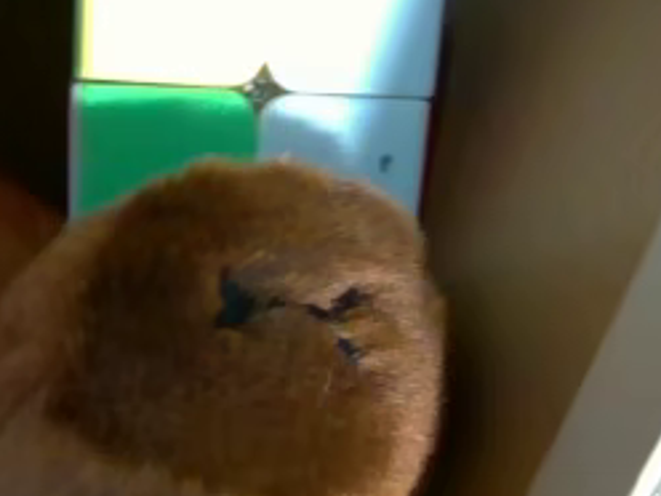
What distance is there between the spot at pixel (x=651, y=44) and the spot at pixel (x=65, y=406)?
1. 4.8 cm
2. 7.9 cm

2

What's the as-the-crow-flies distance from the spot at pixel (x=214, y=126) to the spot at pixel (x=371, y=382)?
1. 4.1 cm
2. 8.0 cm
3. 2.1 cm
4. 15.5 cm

1

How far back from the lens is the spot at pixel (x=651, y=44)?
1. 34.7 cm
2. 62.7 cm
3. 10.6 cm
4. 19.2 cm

3

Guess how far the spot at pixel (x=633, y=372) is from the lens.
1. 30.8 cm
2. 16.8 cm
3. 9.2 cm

3

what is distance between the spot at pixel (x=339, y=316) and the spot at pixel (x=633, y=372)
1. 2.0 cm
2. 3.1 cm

2

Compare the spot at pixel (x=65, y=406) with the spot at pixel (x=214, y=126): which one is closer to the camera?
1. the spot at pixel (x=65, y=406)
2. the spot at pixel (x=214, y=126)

1

